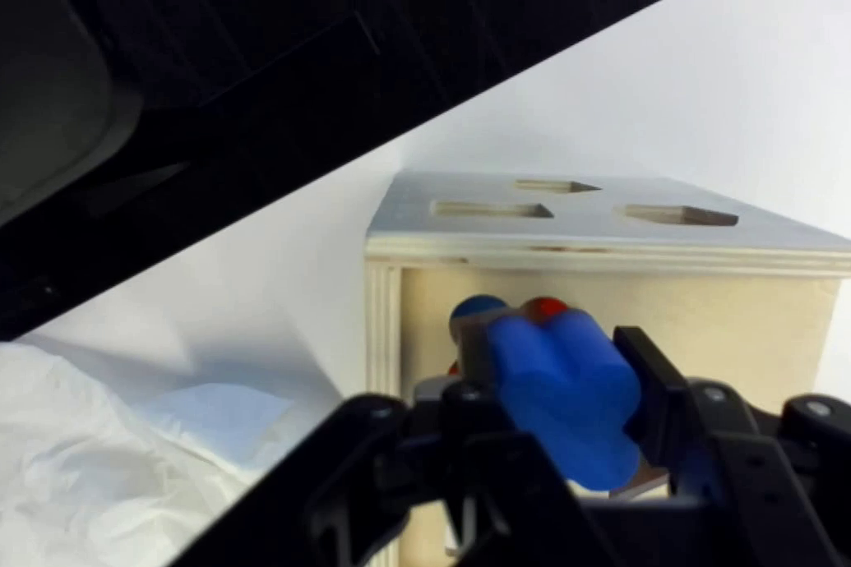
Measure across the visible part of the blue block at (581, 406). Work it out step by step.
Physical size: about 5.0 cm
Endpoints: (511, 316), (634, 473)
Apparent size = sqrt((634 - 511)^2 + (473 - 316)^2) = 199 px
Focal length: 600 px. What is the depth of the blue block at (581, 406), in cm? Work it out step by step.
Depth = focal length * physical size / apparent size = 600 * 5.0 / 199 = 15.1 cm
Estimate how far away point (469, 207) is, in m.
0.213
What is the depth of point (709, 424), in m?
0.113
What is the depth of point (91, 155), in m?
0.151
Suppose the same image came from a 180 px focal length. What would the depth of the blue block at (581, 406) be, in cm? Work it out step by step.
Depth = focal length * physical size / apparent size = 180 * 5.0 / 199 = 4.5 cm
